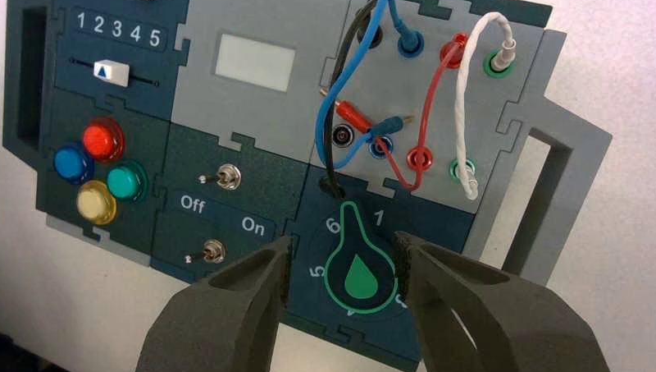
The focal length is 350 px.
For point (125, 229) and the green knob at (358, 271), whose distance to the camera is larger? Point (125, 229) is farther.
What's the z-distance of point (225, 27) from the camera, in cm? Somewhere near 20.9 centimeters.
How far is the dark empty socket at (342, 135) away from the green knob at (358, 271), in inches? About 3.0 inches, straight-line.
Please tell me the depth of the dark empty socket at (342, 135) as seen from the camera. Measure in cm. Roughly 20.2 centimeters.
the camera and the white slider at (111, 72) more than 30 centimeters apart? no
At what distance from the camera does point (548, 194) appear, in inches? 7.3 inches or so.
